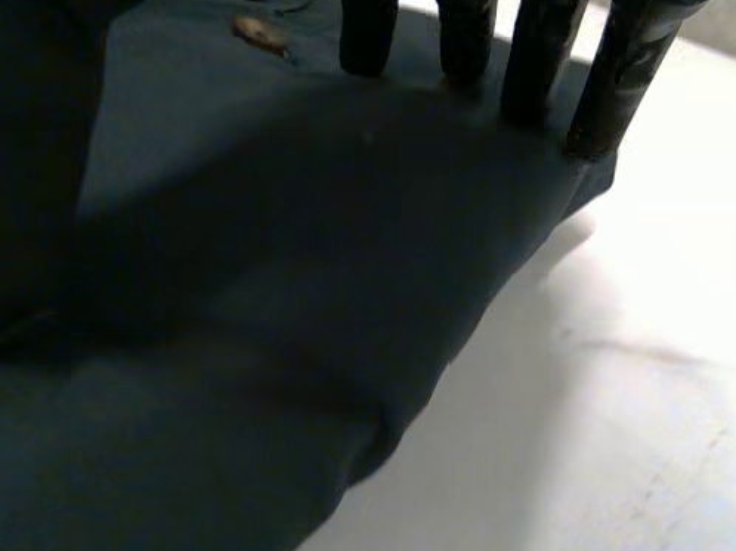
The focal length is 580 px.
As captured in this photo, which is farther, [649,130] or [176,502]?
[649,130]

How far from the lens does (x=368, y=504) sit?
126 millimetres

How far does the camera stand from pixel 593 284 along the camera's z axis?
210mm

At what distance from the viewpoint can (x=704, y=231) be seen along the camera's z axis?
0.260 meters

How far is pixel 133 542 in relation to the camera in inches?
3.70

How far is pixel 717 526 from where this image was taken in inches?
5.56

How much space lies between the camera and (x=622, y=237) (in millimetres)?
241

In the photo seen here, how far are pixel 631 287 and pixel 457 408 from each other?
9.9 centimetres

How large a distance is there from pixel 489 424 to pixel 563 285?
0.245 feet

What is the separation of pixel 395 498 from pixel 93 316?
7.6 centimetres

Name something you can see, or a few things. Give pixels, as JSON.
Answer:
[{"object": "small tan fleck", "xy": [262, 34]}]

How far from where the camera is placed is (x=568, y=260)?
21.9 cm

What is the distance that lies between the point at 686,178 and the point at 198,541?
0.973ft

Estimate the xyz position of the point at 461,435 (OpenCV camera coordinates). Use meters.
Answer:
(0.024, 0.040, 0.146)

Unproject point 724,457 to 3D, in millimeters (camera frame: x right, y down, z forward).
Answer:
(97, 50, 159)

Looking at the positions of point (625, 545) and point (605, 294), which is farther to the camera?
point (605, 294)

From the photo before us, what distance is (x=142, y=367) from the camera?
0.112 m

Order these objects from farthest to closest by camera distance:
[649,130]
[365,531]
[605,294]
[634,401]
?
[649,130], [605,294], [634,401], [365,531]
